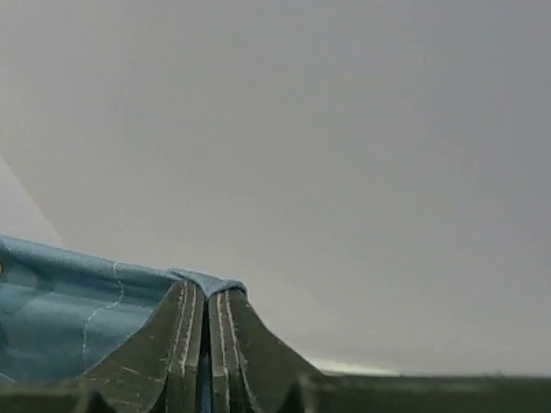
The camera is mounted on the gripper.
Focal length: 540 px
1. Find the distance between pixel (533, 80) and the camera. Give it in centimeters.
Approx. 50.1 centimeters
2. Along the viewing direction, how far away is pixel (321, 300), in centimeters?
Approx. 83.0 centimeters
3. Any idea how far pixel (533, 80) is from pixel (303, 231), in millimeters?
Approx. 343 millimeters
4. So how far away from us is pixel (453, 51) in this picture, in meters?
Approx. 0.515 meters
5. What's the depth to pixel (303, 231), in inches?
Approx. 29.5 inches
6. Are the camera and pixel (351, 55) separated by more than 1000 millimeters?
No
